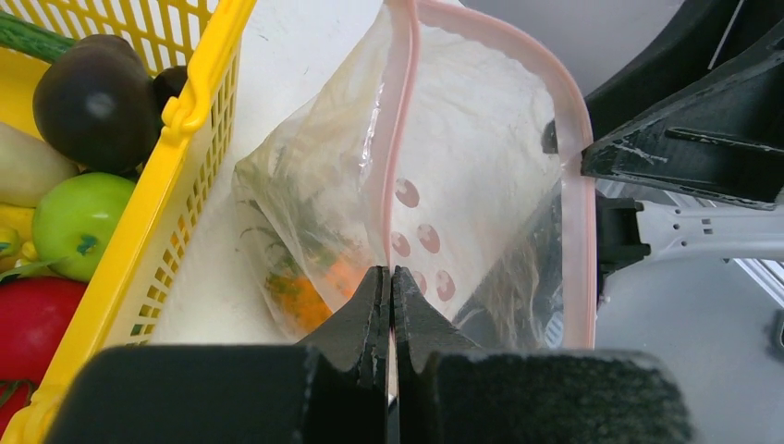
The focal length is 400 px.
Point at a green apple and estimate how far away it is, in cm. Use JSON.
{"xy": [79, 208], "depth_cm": 26.4}
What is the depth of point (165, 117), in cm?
20.8
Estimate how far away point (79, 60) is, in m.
0.28
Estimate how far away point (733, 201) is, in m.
0.18
